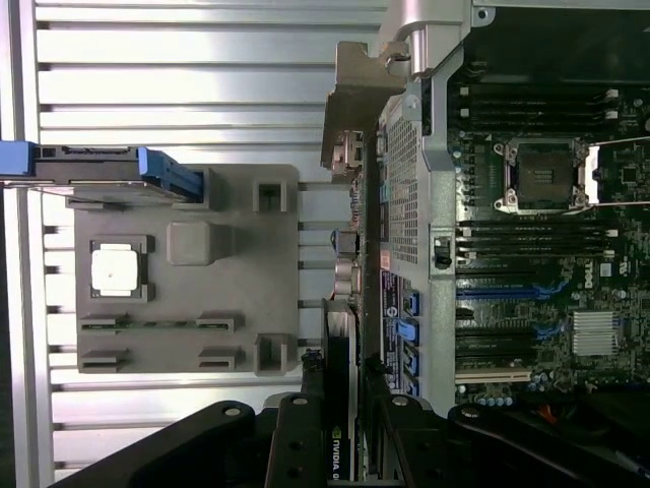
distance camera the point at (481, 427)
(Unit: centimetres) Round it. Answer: Its depth is about 9 centimetres.
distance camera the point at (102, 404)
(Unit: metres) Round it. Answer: The depth is 0.40 metres.
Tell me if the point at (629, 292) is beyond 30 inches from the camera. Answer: No
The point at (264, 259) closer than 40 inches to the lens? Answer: Yes
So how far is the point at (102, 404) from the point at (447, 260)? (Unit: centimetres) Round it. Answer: Approximately 37 centimetres.
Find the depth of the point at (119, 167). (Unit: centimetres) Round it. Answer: Estimated at 24 centimetres.
